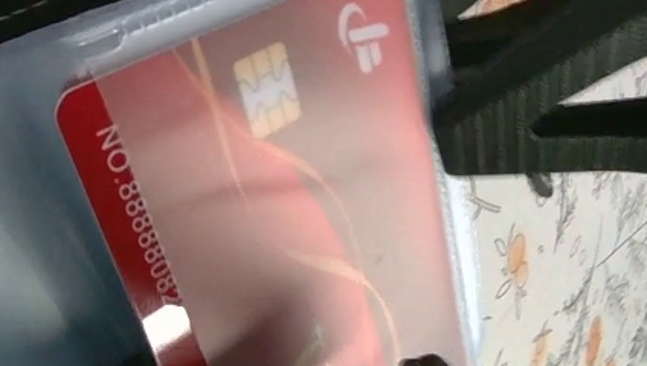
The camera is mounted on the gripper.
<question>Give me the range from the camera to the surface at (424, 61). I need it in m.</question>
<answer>0.107 m</answer>
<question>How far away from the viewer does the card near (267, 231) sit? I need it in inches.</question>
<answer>3.6 in</answer>
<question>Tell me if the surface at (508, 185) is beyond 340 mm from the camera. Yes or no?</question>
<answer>no</answer>
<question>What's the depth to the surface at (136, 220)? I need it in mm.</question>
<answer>79 mm</answer>
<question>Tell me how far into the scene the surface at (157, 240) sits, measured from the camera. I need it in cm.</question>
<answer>8.1 cm</answer>
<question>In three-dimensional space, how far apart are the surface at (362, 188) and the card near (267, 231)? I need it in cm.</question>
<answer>1.8 cm</answer>
